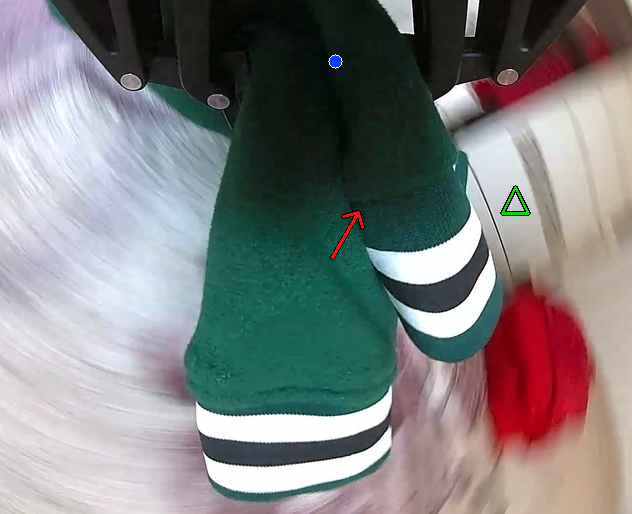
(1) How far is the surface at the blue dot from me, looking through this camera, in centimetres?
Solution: 6.1 cm
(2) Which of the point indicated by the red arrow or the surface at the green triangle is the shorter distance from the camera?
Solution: the point indicated by the red arrow
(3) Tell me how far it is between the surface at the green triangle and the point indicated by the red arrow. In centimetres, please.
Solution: 173.7 cm
